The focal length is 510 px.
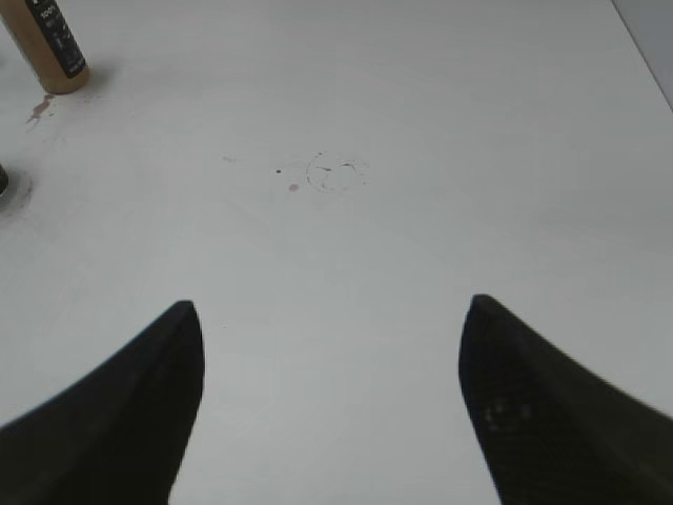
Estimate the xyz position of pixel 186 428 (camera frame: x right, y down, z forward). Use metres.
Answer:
(-0.032, 0.041, 0.108)

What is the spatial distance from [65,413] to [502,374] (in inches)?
2.92

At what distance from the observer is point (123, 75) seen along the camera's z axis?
0.54 metres

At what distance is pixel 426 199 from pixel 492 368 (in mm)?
331

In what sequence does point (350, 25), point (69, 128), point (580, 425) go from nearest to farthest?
point (580, 425), point (69, 128), point (350, 25)

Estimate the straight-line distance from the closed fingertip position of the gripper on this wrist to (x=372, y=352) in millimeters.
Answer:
239

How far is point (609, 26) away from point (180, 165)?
460 mm

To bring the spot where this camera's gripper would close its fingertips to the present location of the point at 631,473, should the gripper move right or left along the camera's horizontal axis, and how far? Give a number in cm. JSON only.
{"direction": "right", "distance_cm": 3.5}

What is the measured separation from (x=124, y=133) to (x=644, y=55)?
512mm

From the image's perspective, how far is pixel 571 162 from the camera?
1.444ft

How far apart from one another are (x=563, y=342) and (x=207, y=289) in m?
0.25

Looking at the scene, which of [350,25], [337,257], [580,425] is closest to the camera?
[580,425]

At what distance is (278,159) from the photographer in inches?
18.14

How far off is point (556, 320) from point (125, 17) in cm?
55.9

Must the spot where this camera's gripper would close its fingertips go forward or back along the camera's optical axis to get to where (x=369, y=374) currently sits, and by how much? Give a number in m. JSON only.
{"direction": "forward", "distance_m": 0.223}

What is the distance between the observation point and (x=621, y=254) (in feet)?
1.27

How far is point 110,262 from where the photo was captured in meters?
0.41

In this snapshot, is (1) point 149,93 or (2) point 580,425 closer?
(2) point 580,425

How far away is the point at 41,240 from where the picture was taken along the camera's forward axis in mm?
422

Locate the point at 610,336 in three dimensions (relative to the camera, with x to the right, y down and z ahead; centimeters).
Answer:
(18.3, 6.9, 35.1)

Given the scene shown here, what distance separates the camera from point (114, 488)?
0.242 feet

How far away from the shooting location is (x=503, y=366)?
98mm

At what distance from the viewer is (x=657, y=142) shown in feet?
1.47

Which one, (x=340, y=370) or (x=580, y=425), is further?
(x=340, y=370)

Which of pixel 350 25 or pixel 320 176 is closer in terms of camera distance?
pixel 320 176

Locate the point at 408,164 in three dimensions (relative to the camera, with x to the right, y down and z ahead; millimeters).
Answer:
(61, -60, 449)

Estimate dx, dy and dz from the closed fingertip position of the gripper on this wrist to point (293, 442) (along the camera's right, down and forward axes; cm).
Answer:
(-2.7, 10.4, 20.1)
